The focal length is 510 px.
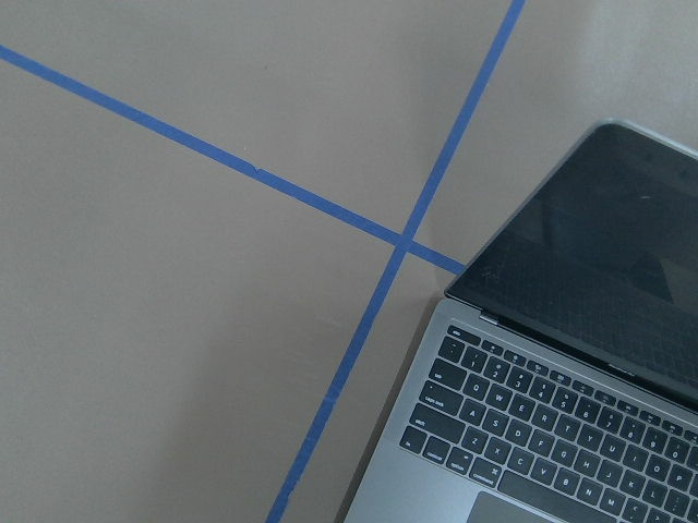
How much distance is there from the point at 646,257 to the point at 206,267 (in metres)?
0.306

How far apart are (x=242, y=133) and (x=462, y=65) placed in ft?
0.627

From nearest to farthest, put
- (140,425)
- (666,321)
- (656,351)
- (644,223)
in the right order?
1. (644,223)
2. (666,321)
3. (656,351)
4. (140,425)

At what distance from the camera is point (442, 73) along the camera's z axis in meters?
0.420

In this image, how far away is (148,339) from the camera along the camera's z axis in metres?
0.401

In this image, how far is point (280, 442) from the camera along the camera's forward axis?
0.396 m

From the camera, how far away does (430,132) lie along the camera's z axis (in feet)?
1.367

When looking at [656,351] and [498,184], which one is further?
[498,184]

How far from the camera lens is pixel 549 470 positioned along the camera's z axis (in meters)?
0.390

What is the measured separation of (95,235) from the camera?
1.336 ft

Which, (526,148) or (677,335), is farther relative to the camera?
(526,148)

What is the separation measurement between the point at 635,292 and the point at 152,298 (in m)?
0.346

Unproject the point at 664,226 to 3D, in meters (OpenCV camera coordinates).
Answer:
(0.158, -0.019, 0.253)

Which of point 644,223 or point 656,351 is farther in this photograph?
point 656,351

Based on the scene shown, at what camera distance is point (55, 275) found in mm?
404

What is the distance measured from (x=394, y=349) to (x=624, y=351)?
0.565 ft

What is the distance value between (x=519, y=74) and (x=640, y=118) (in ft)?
0.351

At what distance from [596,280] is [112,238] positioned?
357 mm

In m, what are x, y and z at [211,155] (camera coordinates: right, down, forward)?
(-0.113, -0.089, 0.413)

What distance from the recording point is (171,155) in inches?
16.25

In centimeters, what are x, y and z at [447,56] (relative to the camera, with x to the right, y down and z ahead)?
(8.2, -17.3, 42.2)

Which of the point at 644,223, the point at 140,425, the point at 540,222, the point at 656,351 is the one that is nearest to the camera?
the point at 644,223

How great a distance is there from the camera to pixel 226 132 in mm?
415
